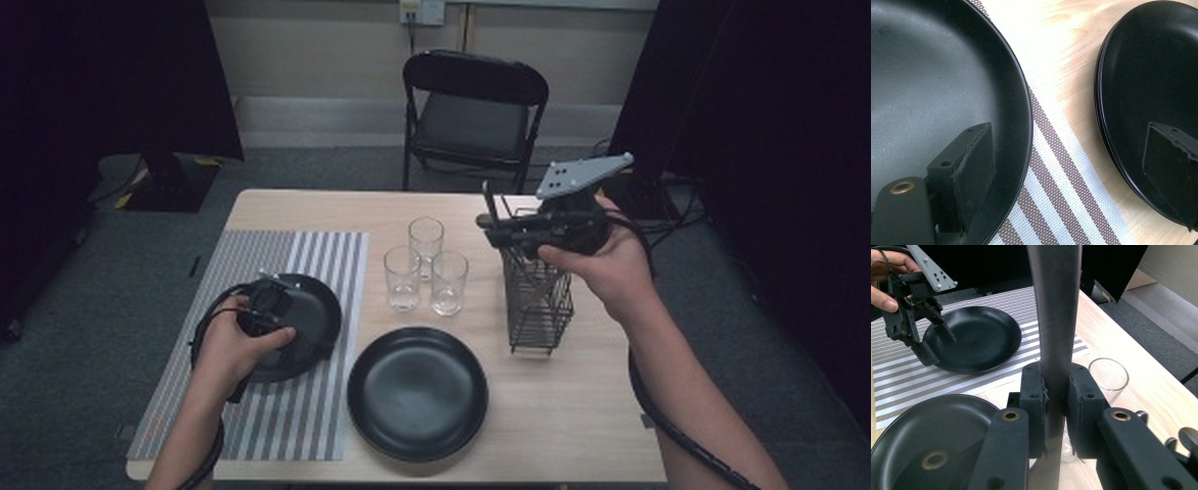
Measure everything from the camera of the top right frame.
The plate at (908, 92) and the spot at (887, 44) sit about 3.6 centimeters from each other.
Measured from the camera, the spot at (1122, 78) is 19.7 centimeters away.
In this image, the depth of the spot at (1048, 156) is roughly 18.4 centimeters.
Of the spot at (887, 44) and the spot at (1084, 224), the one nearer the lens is the spot at (887, 44).
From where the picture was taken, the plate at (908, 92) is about 15.8 centimeters away.
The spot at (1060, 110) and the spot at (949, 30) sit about 10.6 centimeters from each other.
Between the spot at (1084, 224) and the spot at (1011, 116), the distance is 11.0 centimeters.
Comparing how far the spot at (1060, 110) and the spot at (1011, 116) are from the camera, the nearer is the spot at (1011, 116).
